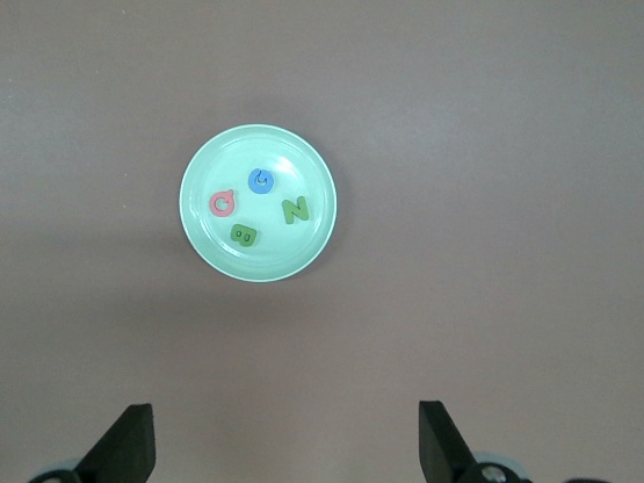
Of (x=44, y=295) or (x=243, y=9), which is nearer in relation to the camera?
(x=243, y=9)

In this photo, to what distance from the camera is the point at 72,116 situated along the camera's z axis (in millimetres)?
575

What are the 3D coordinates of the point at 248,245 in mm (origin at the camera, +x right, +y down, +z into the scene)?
(-96, 5, 588)

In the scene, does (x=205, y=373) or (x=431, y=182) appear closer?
(x=431, y=182)

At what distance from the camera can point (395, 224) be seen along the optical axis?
59.2 centimetres

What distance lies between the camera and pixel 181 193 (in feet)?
1.828

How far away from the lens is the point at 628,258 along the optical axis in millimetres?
596

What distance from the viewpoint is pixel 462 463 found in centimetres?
11.2

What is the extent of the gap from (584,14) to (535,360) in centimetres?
44.9

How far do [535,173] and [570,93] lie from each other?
0.107m

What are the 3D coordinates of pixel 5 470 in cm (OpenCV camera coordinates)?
(-46.9, 33.9, 64.8)

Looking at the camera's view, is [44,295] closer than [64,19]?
No

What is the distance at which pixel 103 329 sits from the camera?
2.021 ft

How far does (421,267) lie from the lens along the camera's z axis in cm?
60.0

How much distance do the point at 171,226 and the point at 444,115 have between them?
38.4 cm

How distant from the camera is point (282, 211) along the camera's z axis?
0.585 m

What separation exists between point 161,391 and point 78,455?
6.48 inches
